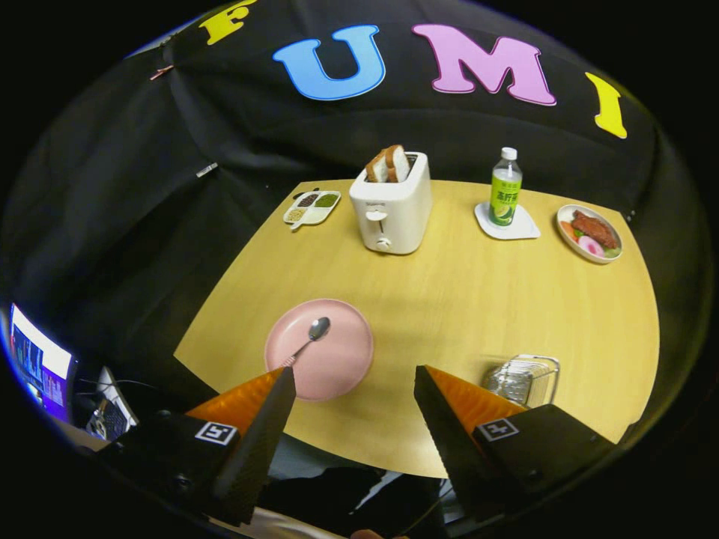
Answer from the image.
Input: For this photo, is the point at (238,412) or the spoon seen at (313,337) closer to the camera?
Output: From the camera's viewpoint, the closer of the point at (238,412) and the spoon seen at (313,337) is the point at (238,412).
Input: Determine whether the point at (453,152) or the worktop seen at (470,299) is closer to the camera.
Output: Of the two, the point at (453,152) and the worktop seen at (470,299), the one nearest the camera is the worktop seen at (470,299).
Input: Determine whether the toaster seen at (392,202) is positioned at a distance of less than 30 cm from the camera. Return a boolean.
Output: False
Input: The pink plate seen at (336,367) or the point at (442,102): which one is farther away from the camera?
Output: Comparing how far the pink plate seen at (336,367) and the point at (442,102) are from the camera, the farther is the point at (442,102).
